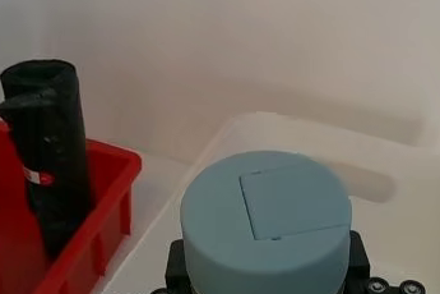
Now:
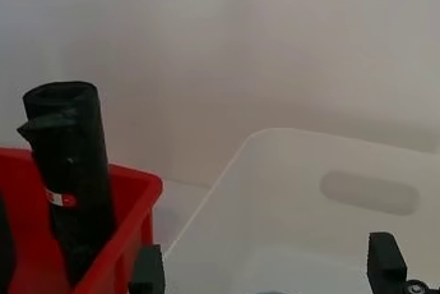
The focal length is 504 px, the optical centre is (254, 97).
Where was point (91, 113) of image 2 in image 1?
[69, 94]
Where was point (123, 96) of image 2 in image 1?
[105, 69]
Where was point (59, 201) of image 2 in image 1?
[36, 179]
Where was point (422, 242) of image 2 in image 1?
[396, 229]
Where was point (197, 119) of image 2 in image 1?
[179, 96]
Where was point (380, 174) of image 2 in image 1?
[359, 162]
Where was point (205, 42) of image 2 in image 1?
[190, 20]
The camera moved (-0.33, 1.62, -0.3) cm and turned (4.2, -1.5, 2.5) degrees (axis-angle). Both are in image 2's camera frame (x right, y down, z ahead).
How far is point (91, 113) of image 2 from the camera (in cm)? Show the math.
In image 1: (69, 94)
Lens distortion: small
Corrected for the turn = (69, 94) rotated by (-4.2, 1.5, -2.5) degrees = (84, 139)
Parallax in y = 139 - 113 = 26 px
Pixels from centre = 139 - 97 = 42 px
Depth = (focal length · move down - pixels from centre · move ahead) / parallax = (504 · 1.62 - 42 · (-0.3)) / 26 = (816.48 - (-12.6)) / 26 = 829.08 / 26 = 31.9 cm
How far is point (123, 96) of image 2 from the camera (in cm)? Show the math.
In image 1: (105, 69)
Lens distortion: small
Corrected for the turn = (105, 69) rotated by (-4.2, 1.5, -2.5) degrees = (119, 112)
Parallax in y = 112 - 96 = 16 px
Pixels from centre = 112 - 97 = 15 px
Depth = (focal length · move down - pixels from centre · move ahead) / parallax = (504 · 1.62 - 15 · (-0.3)) / 16 = (816.48 - (-4.5)) / 16 = 820.98 / 16 = 51.3 cm
